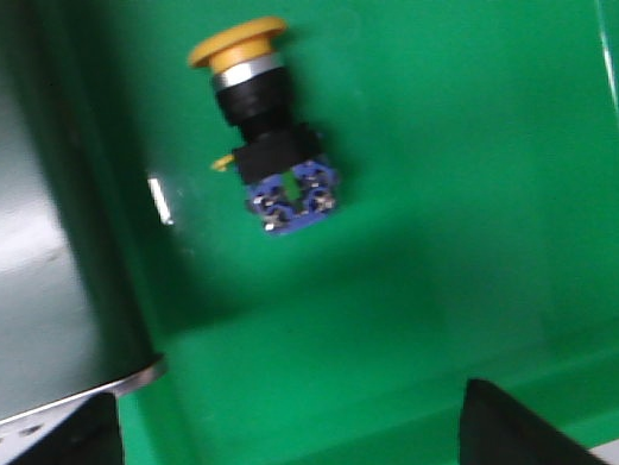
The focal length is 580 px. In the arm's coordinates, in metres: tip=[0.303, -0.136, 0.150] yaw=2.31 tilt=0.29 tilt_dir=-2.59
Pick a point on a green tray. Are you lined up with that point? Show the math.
Green tray: at (494, 246)
Where the gripper would land: (280, 322)
Gap right in the image ~ 0.096 m
Gap up in the image ~ 0.030 m
Image right, in the arm's axes = (cos(yaw), sin(yaw)) = (cos(2.31), sin(2.31)) = (-0.674, 0.739)
Image up, in the arm's axes = (-sin(yaw), cos(yaw)) = (-0.739, -0.674)
Move = gap right * image right + gap up * image up = 0.096 * (-0.674, 0.739) + 0.030 * (-0.739, -0.674) = (-0.087, 0.051) m
Target = tip + move = (0.303, -0.136) + (-0.087, 0.051) = (0.216, -0.085) m
Distance to move = sqrt((-0.087)**2 + 0.051**2) = 0.101 m
Lined up (within 0.02 m)? 0.101 >= 0.02, so no
